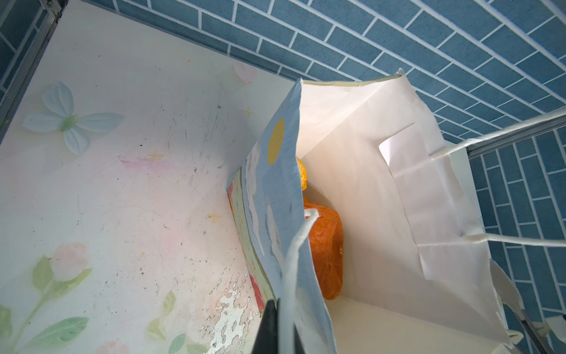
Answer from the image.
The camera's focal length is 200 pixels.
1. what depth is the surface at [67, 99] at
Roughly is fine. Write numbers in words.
three hundred nineteen millimetres
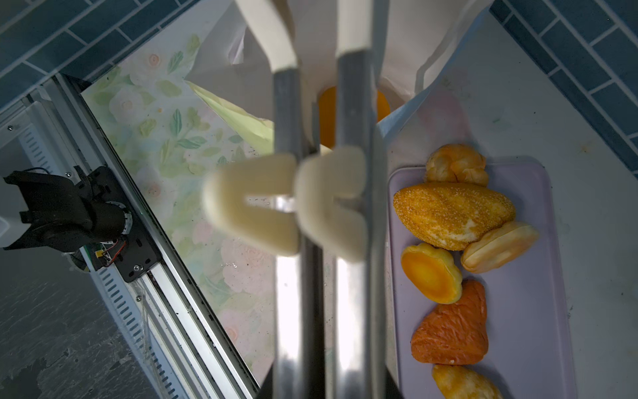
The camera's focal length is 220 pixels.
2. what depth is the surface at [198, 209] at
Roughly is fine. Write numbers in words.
four hundred seven millimetres
